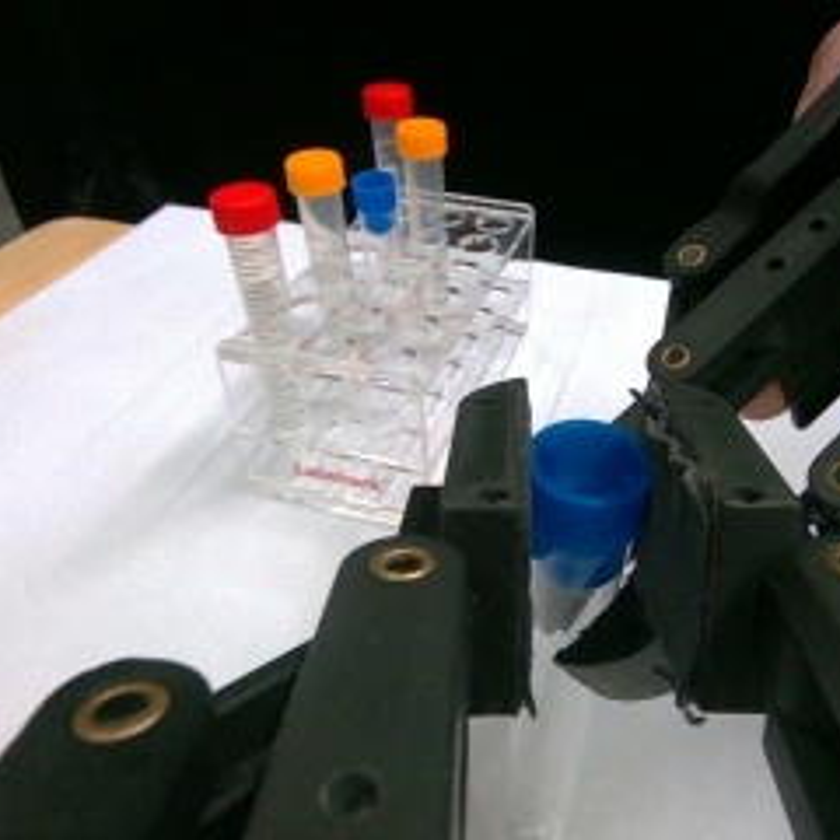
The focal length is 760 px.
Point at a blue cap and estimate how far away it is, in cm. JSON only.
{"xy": [589, 470], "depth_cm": 9.8}
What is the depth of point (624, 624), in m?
0.10
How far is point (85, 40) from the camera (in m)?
1.14
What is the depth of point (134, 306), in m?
0.43
